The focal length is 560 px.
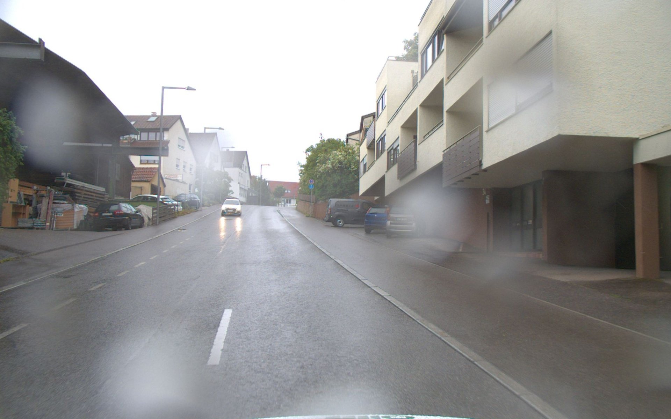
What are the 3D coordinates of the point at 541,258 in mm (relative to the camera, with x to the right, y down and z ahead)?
(5838, 1456, 16461)

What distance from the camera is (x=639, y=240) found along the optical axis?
38.7ft

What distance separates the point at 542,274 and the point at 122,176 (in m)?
41.4

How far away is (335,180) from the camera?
49.9 metres

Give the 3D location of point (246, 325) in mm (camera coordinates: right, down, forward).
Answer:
(-1256, 1510, 7491)

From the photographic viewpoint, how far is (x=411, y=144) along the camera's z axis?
29198mm

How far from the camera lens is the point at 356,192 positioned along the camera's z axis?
50.7 meters

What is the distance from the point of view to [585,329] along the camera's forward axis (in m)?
7.10

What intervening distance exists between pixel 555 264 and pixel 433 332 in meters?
10.0

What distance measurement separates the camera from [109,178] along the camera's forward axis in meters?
44.5

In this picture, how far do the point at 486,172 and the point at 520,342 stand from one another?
34.9 feet

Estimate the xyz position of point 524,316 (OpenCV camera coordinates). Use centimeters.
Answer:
(260, 149, 802)

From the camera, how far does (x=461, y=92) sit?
18895 mm

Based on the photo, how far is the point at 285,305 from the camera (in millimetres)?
8913

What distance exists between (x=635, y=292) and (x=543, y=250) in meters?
6.05

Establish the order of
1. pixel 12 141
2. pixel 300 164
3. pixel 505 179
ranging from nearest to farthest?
pixel 12 141 < pixel 505 179 < pixel 300 164

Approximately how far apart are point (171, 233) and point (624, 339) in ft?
82.8

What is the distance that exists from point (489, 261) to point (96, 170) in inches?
1360

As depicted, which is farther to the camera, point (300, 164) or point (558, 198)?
point (300, 164)

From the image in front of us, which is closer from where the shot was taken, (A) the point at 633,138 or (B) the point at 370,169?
(A) the point at 633,138

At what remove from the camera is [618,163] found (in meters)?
14.8

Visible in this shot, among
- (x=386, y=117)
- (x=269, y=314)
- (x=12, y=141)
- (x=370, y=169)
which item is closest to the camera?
(x=269, y=314)

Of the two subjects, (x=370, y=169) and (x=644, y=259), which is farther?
(x=370, y=169)
